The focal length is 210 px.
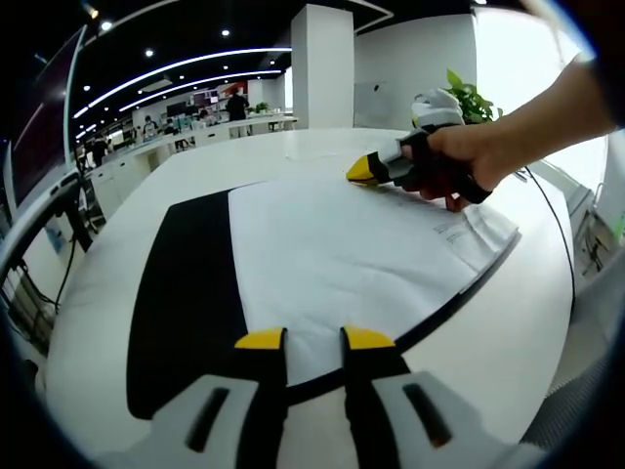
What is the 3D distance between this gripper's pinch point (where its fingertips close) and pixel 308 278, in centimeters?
4.9

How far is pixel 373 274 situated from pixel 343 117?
3059 mm

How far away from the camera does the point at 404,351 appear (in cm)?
10.7

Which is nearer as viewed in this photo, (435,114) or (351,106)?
(435,114)

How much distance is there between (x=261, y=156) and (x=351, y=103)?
2758 millimetres

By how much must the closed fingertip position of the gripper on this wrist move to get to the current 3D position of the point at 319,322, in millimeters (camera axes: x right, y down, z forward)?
(0, -1, 10)

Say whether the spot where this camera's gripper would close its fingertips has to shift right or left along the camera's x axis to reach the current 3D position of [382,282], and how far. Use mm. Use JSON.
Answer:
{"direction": "right", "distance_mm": 49}

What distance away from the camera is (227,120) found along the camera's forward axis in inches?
145.92

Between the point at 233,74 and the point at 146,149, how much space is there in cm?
534.0

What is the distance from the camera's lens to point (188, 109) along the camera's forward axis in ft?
12.76

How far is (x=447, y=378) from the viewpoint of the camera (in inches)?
3.33

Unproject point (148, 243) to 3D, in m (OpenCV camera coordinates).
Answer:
(-0.215, 0.012, 0.203)

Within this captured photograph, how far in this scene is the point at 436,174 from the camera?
8.35 inches

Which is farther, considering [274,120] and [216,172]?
[274,120]

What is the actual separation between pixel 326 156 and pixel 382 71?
322.8 centimetres

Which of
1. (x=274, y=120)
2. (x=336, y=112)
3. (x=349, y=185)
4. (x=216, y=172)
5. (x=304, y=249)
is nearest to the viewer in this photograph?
(x=304, y=249)

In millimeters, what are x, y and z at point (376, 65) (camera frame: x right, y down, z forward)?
(1016, -2755, 2404)

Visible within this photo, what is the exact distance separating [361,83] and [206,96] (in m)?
3.46

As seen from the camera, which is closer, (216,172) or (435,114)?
(435,114)

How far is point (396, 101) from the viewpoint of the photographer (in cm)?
239.0

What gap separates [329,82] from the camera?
7.371ft

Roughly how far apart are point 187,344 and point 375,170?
11.10 inches

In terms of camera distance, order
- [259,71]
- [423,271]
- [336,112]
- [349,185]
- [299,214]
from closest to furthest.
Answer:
[423,271] < [299,214] < [349,185] < [336,112] < [259,71]

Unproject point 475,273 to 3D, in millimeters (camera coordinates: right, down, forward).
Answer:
(145, 35, 142)

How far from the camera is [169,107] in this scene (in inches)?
141.64

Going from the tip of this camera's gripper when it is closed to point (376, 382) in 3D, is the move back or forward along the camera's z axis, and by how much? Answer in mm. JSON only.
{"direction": "back", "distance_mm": 57}

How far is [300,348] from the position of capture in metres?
0.11
